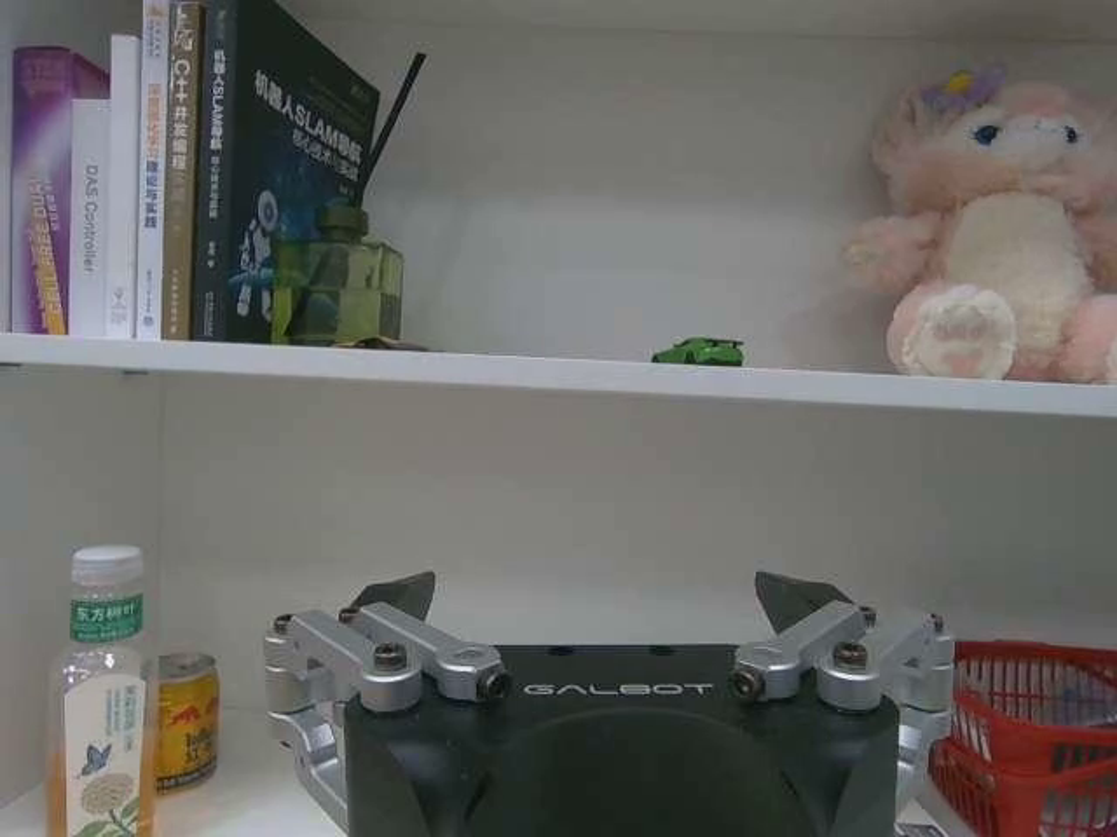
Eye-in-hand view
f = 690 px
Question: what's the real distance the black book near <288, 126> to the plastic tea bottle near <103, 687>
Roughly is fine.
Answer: 418 mm

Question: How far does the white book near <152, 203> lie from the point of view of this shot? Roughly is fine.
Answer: 468 mm

